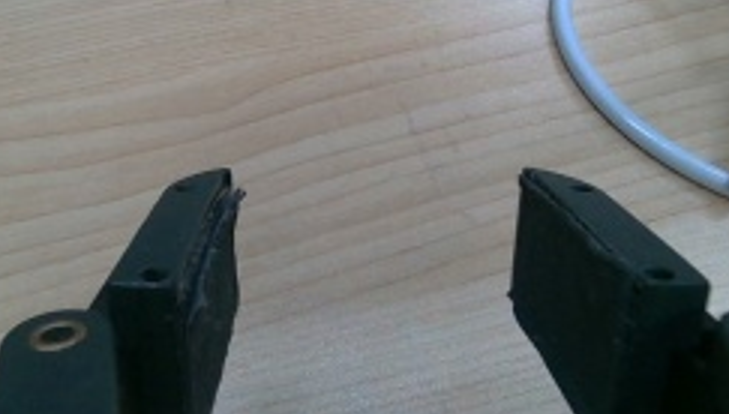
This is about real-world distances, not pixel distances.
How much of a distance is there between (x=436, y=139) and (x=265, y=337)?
0.236 feet

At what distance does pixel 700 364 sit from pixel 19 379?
0.070 meters

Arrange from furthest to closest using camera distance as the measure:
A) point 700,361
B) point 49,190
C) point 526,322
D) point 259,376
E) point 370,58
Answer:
point 370,58, point 49,190, point 259,376, point 526,322, point 700,361

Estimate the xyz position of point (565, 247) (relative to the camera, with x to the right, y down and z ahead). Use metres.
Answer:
(0.027, 0.005, 0.090)

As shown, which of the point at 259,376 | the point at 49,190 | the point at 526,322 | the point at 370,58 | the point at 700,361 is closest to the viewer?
the point at 700,361

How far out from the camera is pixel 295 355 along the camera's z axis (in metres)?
0.147

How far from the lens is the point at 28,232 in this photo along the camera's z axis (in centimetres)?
16.1

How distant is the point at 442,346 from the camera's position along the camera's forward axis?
15.0 centimetres

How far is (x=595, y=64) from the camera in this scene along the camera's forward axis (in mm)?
198

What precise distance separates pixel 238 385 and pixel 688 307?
9.7 cm

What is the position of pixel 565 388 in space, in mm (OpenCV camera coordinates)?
(27, 25, 92)

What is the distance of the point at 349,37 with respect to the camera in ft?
0.659

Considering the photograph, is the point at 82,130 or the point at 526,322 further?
the point at 82,130

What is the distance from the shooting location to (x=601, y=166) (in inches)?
7.00

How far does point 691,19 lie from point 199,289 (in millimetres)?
193

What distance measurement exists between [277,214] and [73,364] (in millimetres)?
107

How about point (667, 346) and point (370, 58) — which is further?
point (370, 58)

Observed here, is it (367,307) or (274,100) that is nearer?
(367,307)

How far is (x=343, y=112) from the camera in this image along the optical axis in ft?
0.608

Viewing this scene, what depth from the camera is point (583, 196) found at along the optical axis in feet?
0.311

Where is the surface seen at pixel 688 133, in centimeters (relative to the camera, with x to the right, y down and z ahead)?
(8.8, -2.0, 18.5)

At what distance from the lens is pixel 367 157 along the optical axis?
177mm

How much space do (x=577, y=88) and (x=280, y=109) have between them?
0.281ft
